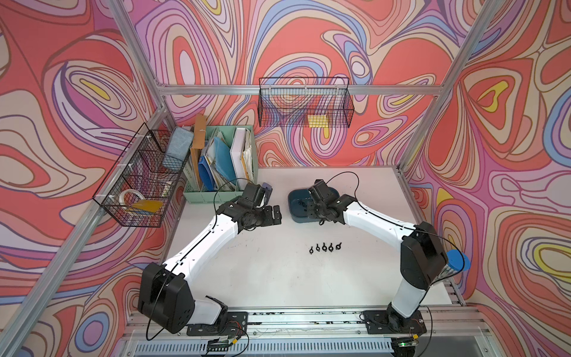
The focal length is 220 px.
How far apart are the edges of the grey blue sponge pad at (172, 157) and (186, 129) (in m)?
0.119
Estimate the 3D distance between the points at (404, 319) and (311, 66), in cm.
93.4
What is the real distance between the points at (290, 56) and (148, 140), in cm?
62.8
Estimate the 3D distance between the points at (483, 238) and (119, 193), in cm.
120.2
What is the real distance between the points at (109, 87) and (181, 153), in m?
0.281
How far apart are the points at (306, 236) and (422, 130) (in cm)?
76.0
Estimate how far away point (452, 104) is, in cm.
89.5
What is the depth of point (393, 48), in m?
0.814
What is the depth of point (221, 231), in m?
0.518
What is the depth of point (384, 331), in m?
0.732
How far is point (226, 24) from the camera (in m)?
0.761
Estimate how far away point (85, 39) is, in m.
0.600
